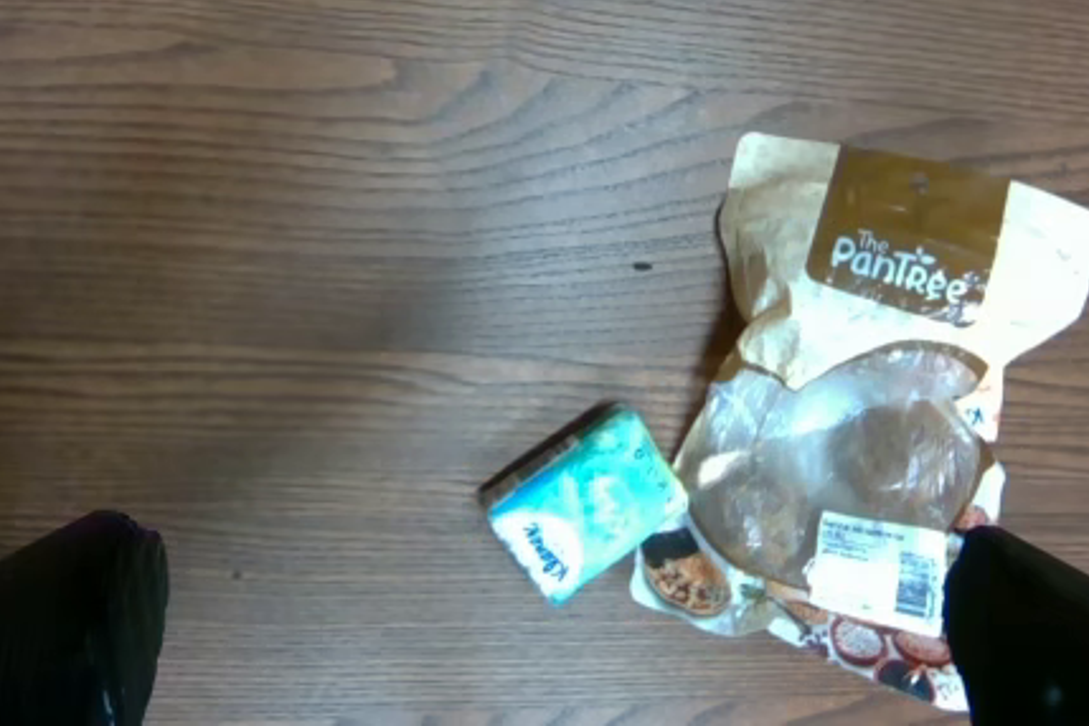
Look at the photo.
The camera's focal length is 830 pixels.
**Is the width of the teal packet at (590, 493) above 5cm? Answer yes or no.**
yes

